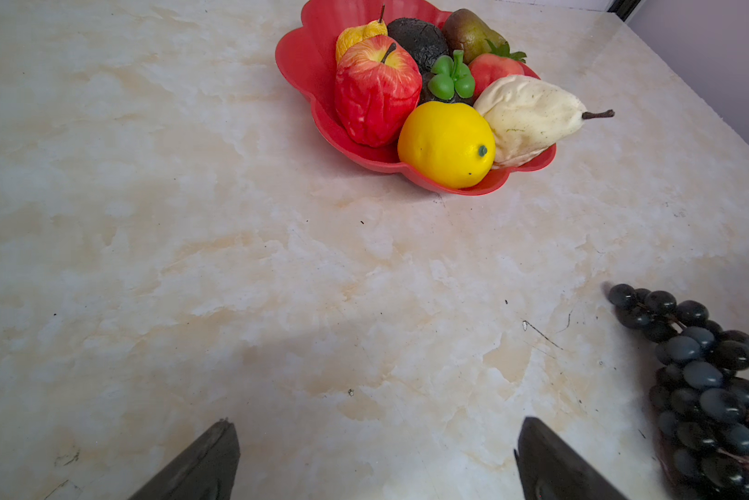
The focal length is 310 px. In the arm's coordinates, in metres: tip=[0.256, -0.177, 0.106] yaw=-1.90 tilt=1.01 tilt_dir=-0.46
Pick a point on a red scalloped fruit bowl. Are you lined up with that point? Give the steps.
Red scalloped fruit bowl: at (306, 47)
Spot straight below the gripper: (339, 448)
Gap right in the picture ≈ -0.049 m
Gap up in the picture ≈ 0.281 m
Picture right, in the arm's axes = (cos(yaw), sin(yaw)) = (cos(-1.90), sin(-1.90)) = (-0.323, -0.946)
Picture up, in the arm's axes = (-sin(yaw), cos(yaw)) = (0.946, -0.323)
Move = gap right × picture right + gap up × picture up = -0.049 × (-0.323, -0.946) + 0.281 × (0.946, -0.323) = (0.282, -0.044) m
New position = tip + move = (0.256, -0.177) + (0.282, -0.044) = (0.538, -0.221) m
Distance to move = √(0.282² + (-0.044)²) = 0.285 m
Lined up (within 0.02 m)? 0.285 ≥ 0.02, so no
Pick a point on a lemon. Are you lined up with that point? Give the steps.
Lemon: at (447, 140)
Spot straight below the gripper: (339, 448)
Gap right in the picture ≈ 0.058 m
Gap up in the picture ≈ 0.172 m
Picture right, in the arm's axes = (cos(yaw), sin(yaw)) = (cos(-1.90), sin(-1.90)) = (-0.323, -0.946)
Picture up, in the arm's axes = (-sin(yaw), cos(yaw)) = (0.946, -0.323)
Move = gap right × picture right + gap up × picture up = 0.058 × (-0.323, -0.946) + 0.172 × (0.946, -0.323) = (0.144, -0.110) m
New position = tip + move = (0.256, -0.177) + (0.144, -0.110) = (0.400, -0.287) m
Distance to move = √(0.144² + (-0.110)²) = 0.181 m
Lined up (within 0.02 m)? 0.181 ≥ 0.02, so no
